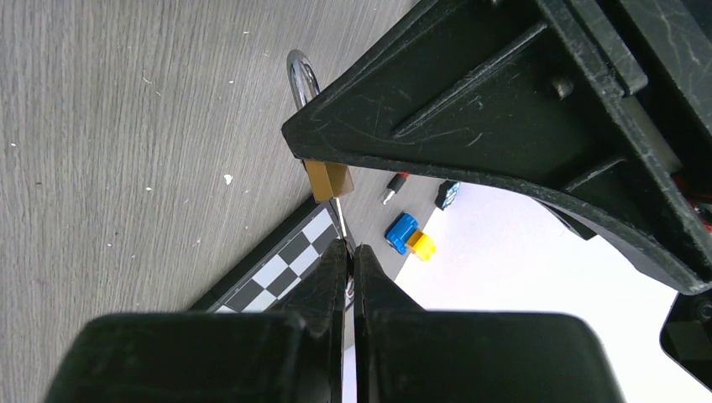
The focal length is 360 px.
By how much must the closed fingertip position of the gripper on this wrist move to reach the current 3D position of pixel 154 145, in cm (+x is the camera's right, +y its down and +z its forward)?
(-13.3, -5.5, 9.0)

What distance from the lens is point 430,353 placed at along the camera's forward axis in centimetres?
3.2

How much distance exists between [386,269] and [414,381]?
2.423 ft

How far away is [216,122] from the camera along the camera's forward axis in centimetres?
26.4

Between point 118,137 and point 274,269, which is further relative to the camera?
point 274,269

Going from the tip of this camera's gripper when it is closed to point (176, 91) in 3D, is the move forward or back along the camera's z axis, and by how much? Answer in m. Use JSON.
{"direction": "forward", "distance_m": 0.081}

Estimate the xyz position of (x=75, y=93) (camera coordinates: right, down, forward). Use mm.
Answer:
(-151, -58, 192)

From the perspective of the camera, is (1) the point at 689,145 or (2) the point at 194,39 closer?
(1) the point at 689,145

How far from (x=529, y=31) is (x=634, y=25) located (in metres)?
0.024

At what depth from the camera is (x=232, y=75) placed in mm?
253

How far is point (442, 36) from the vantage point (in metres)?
0.103

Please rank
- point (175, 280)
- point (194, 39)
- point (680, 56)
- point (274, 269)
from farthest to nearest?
point (274, 269), point (175, 280), point (194, 39), point (680, 56)

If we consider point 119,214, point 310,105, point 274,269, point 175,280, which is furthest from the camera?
point 274,269

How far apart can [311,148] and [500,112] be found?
5.8cm

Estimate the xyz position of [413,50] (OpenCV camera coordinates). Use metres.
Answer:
(0.016, -0.044, 0.106)

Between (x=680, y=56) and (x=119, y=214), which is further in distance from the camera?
(x=119, y=214)

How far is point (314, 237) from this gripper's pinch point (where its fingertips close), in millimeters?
274

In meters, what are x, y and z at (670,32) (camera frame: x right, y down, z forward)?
(0.073, -0.040, 0.084)

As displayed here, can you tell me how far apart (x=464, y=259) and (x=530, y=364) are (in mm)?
760

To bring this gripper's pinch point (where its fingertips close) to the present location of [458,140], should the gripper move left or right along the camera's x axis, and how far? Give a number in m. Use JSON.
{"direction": "right", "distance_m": 0.032}

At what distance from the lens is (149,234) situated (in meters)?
0.277

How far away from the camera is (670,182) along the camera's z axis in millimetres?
85

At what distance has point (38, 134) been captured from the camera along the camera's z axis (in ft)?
0.623

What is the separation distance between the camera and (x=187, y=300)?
35.1 centimetres

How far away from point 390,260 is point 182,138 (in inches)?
21.18

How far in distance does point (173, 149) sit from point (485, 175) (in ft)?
0.734

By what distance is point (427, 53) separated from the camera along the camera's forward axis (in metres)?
0.105
